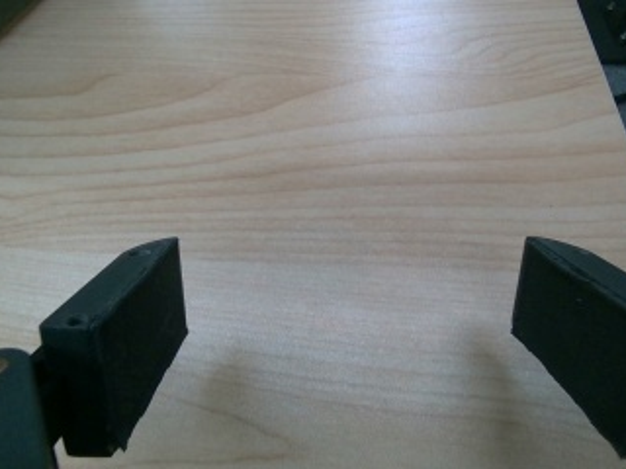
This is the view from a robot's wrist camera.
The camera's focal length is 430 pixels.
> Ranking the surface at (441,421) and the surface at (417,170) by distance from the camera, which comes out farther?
The surface at (417,170).
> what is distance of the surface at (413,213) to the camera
About 13.5 cm.
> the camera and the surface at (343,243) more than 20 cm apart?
No.
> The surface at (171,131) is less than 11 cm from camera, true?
No.
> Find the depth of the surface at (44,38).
About 19.9 cm.
